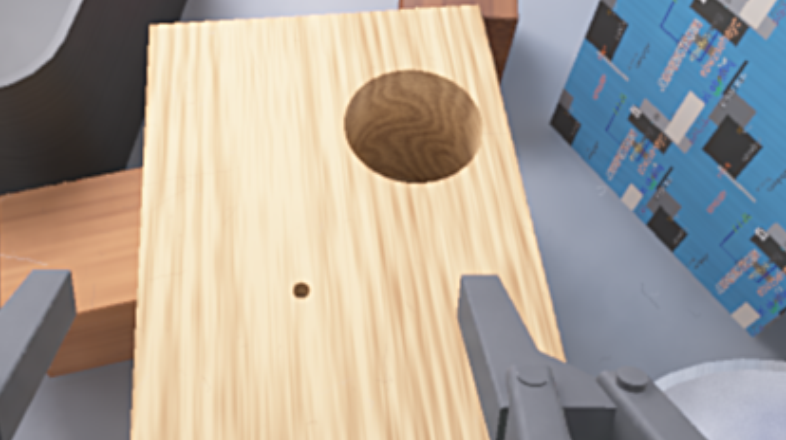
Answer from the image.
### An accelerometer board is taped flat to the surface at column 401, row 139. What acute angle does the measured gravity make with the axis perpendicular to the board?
90 degrees

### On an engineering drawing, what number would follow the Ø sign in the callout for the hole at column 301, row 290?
0.4 cm

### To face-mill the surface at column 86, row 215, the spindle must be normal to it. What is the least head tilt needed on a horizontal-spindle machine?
90 degrees

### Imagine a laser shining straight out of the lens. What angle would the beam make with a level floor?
62 degrees

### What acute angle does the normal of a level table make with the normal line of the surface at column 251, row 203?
0 degrees

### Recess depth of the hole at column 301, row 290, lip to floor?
0.7 cm

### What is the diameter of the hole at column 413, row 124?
3.6 cm

